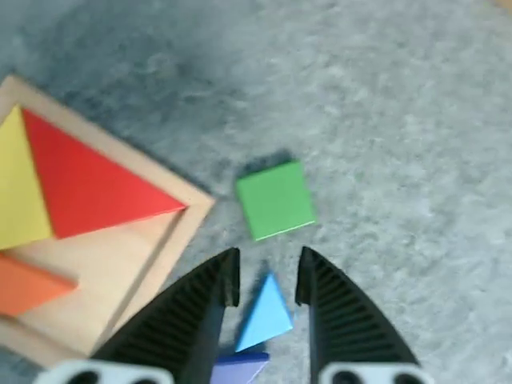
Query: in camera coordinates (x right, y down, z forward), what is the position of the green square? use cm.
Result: [0.6, 0.4, 19.2]
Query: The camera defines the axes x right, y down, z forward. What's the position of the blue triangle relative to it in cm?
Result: [-0.1, 6.6, 19.5]
